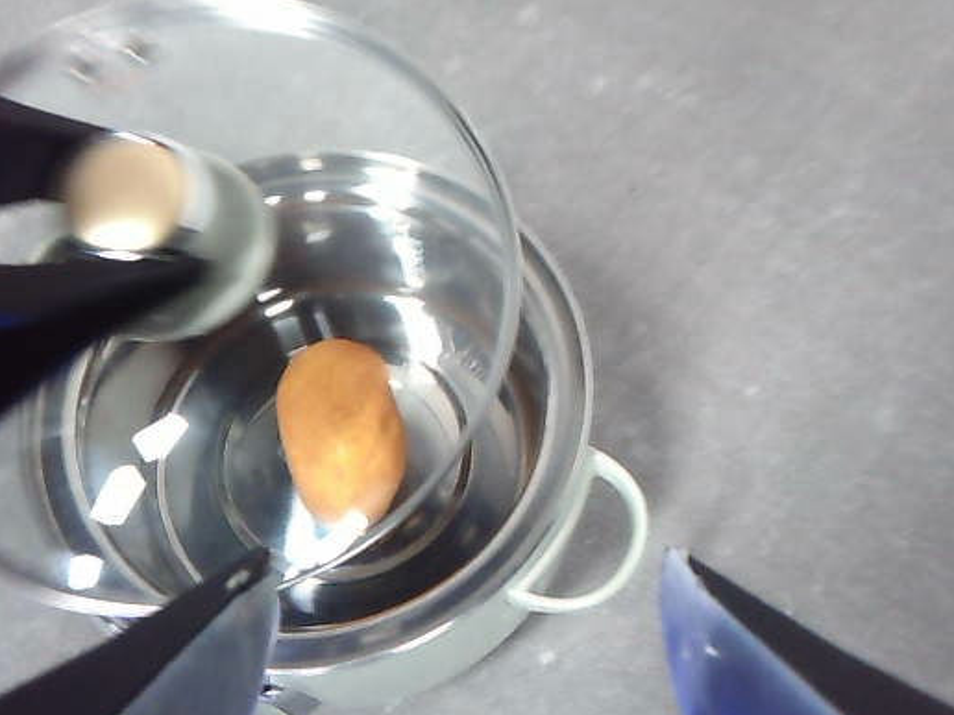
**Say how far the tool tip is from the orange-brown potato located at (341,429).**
0.239 metres, roughly.

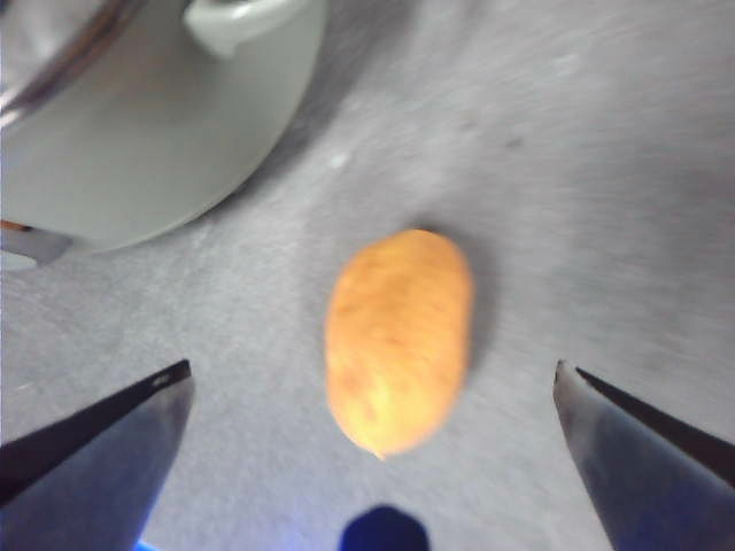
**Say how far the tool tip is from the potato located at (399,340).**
0.069 metres, roughly.

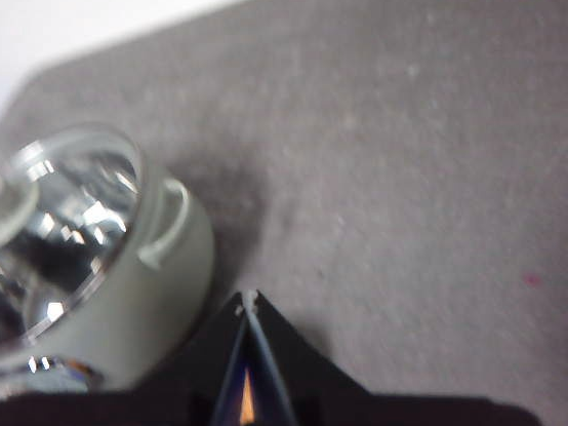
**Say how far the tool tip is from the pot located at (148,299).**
0.249 metres, roughly.

